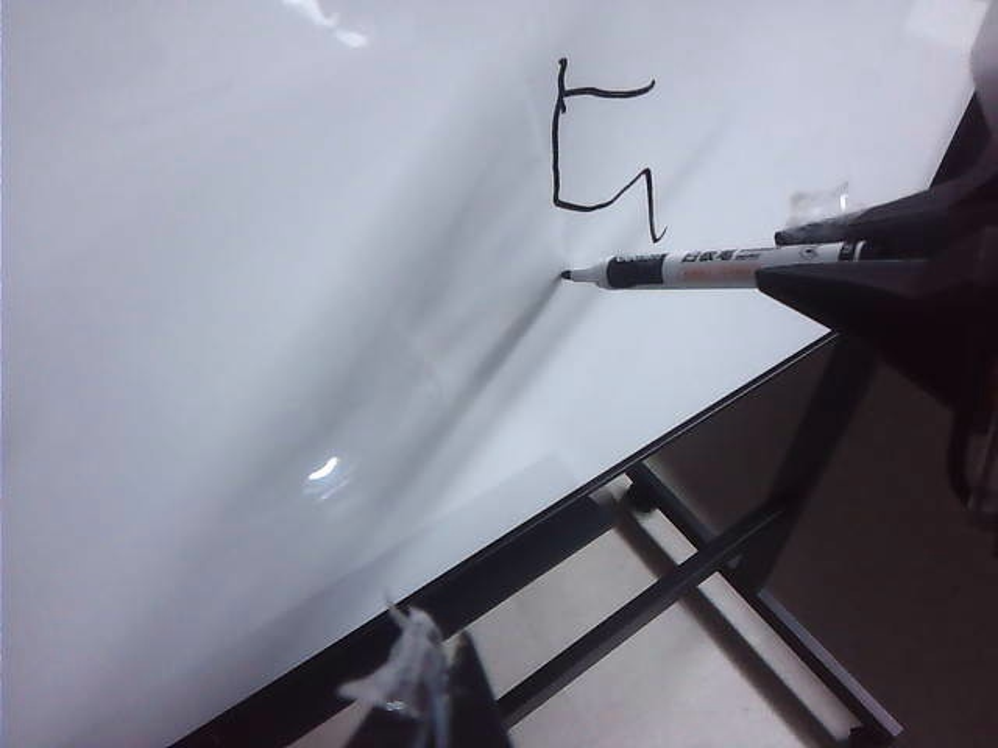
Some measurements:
<question>What's the remaining forward stroke to the marker pen at [704, 268]? A rough figure will do.</question>
<answer>20 cm</answer>
<question>Looking at the image, does the marker pen at [704, 268] sit to the right of the end effector?</question>
<answer>yep</answer>
